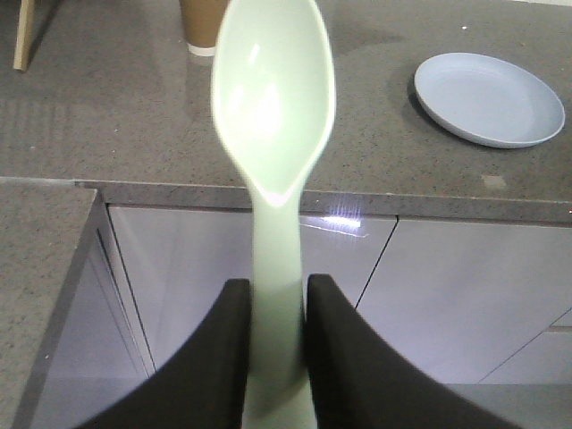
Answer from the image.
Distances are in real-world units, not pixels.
distance from the spot at pixel (52, 309) to the spot at pixel (500, 228) is roughly 22.9 in
Depth comparison of the spot at pixel (501, 90) and the spot at pixel (52, 309): the farther is the spot at pixel (501, 90).
Looking through the camera, the spot at pixel (191, 278) is about 29.0 in away.
The distance of the spot at pixel (516, 178) from the spot at pixel (361, 133) is about 8.6 in.
The spot at pixel (516, 178) sits 24.0 in from the camera.
The spot at pixel (361, 133) is at a depth of 25.5 in.
